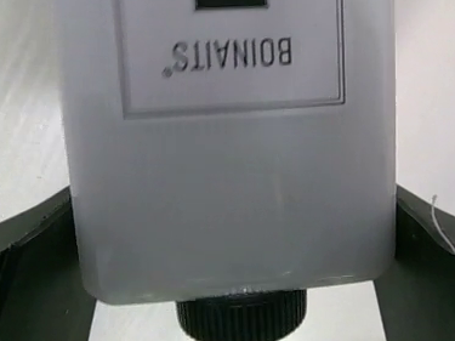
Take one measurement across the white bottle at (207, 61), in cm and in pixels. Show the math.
Real size ≈ 6.6 cm
Opposite edges: (61, 64), (393, 59)
Apparent size = sqrt((393 - 61)^2 + (64 - 59)^2) = 332 px
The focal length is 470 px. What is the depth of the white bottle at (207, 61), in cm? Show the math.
Depth = focal length * real size / apparent size = 470 * 6.6 / 332 = 9.3 cm
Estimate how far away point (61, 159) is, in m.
0.188
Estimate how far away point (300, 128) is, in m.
0.094
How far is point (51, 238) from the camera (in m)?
0.097
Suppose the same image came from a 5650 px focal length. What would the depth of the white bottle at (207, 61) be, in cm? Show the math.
Depth = focal length * real size / apparent size = 5650 * 6.6 / 332 = 112.3 cm
